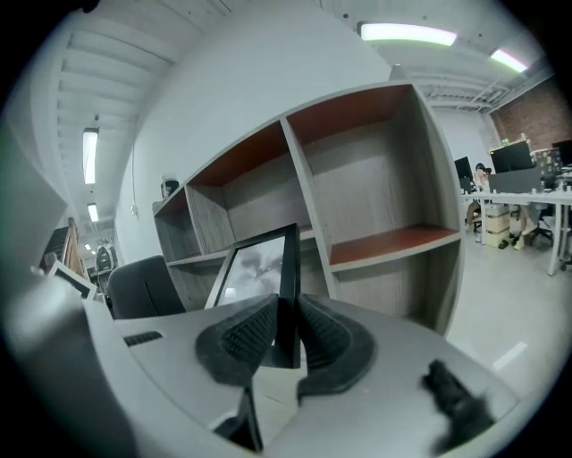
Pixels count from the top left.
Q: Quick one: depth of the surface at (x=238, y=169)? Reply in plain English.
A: In camera coordinates, the surface at (x=238, y=169) has a depth of 34.4 cm.
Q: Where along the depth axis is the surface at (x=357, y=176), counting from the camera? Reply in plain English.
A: Seen from the camera, the surface at (x=357, y=176) lies at a depth of 28.7 cm.
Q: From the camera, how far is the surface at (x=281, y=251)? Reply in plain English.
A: The surface at (x=281, y=251) sits 14.7 cm from the camera.
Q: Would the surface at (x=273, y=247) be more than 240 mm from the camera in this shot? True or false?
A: false
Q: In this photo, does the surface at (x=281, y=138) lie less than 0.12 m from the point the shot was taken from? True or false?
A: false
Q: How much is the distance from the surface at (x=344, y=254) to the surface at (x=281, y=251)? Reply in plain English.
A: Taking depth into account, the surface at (x=344, y=254) and the surface at (x=281, y=251) are 15.3 cm apart.
